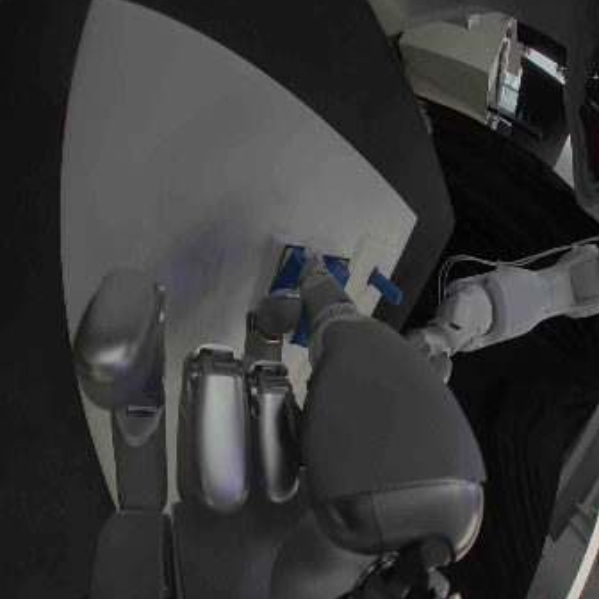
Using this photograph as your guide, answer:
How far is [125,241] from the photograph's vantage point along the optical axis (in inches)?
3.65

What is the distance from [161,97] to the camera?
0.078m

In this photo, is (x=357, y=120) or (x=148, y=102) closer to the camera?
(x=148, y=102)

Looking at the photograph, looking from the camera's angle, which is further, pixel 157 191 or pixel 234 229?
pixel 234 229

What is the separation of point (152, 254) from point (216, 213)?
3.8 cm

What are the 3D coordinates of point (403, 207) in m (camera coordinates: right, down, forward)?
(0.139, -0.100, 0.299)

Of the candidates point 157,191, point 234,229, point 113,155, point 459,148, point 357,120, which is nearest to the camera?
point 113,155

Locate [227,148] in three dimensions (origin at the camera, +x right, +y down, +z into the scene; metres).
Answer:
(-0.036, -0.062, 0.111)

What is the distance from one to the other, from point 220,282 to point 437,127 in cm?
165.9

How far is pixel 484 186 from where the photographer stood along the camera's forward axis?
110.5 centimetres

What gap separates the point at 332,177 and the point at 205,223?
4.04 inches

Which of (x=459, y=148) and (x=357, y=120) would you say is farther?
(x=459, y=148)

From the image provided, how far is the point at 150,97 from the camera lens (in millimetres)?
75

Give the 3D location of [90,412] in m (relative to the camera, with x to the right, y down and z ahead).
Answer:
(-0.129, 0.052, 0.106)

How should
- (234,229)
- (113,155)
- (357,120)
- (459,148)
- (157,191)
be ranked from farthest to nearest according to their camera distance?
1. (459,148)
2. (357,120)
3. (234,229)
4. (157,191)
5. (113,155)

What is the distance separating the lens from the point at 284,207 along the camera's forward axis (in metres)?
0.157

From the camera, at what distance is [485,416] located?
2.958 feet

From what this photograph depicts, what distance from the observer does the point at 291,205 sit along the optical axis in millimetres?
161

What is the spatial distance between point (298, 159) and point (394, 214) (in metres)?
0.185

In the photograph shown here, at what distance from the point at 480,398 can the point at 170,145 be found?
1.312 metres

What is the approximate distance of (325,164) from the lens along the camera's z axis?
0.166 meters

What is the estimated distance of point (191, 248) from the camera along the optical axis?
121 millimetres

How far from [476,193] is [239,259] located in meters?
1.510
